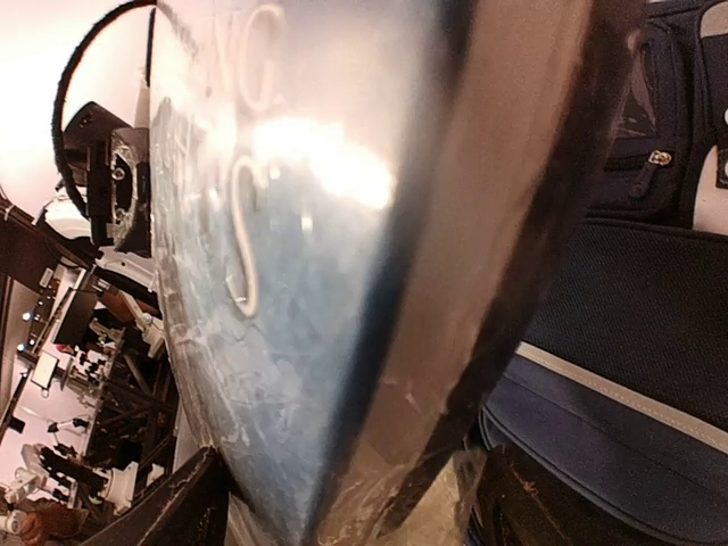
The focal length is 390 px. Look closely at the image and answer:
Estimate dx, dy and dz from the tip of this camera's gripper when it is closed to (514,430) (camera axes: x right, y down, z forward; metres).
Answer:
(0.101, 0.047, 0.125)

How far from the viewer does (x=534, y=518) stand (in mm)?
63

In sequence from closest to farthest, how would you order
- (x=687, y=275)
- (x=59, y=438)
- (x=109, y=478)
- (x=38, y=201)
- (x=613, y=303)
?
(x=687, y=275) < (x=613, y=303) < (x=38, y=201) < (x=109, y=478) < (x=59, y=438)

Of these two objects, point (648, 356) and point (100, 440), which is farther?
point (100, 440)

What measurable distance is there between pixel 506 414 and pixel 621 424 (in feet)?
0.261

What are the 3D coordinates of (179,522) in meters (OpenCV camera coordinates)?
(-0.036, 0.052, 0.064)

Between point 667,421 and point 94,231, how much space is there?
13.01 inches

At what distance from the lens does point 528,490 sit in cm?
6.8

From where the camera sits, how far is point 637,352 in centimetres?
17.6

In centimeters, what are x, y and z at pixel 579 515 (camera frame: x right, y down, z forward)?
(4.3, 4.7, 5.6)

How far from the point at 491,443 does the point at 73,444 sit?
3.832 metres

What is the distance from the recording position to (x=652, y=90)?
20.4cm

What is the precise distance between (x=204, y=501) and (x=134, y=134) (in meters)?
0.162

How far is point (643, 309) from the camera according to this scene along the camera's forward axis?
0.596 ft

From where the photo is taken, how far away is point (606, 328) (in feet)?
0.654

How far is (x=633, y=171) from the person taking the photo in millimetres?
218

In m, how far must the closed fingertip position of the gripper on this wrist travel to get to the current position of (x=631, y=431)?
0.163

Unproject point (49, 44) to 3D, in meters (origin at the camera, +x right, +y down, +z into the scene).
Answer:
(-0.541, -0.406, 0.461)

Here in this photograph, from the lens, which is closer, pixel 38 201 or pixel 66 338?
pixel 38 201

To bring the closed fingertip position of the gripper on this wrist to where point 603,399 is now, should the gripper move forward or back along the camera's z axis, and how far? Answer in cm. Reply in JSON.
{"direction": "forward", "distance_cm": 8.6}

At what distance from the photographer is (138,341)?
11.014ft

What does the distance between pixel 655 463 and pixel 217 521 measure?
0.198 meters

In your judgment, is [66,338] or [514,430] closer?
[514,430]

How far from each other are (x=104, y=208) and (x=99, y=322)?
3509 mm

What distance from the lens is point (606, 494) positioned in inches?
5.99

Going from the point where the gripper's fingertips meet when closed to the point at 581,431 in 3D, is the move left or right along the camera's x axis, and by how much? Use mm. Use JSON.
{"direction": "right", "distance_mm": 128}

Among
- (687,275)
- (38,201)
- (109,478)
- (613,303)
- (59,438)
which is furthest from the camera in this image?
(59,438)
